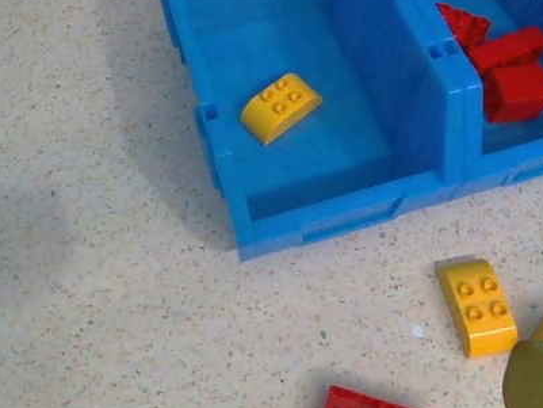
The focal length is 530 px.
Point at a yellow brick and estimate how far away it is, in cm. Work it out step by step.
Location: (471, 288)
Edge pixels: (463, 263), (495, 353)
Span in pixels = sqrt((495 - 463)^2 + (353 - 263)^2) = 96 px
Physical span ≈ 5.9 cm
Distance from the camera = focal length * physical span / span in pixels = 530 * 5.9 / 96 = 32.6 cm
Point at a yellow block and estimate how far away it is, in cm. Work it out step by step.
Location: (287, 100)
Edge pixels: (249, 129), (308, 86)
Span in pixels = sqrt((308 - 249)^2 + (129 - 86)^2) = 73 px
Physical span ≈ 5.9 cm
Distance from the camera = focal length * physical span / span in pixels = 530 * 5.9 / 73 = 42.8 cm
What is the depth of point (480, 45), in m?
0.433
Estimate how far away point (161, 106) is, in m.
0.451
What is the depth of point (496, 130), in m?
0.416
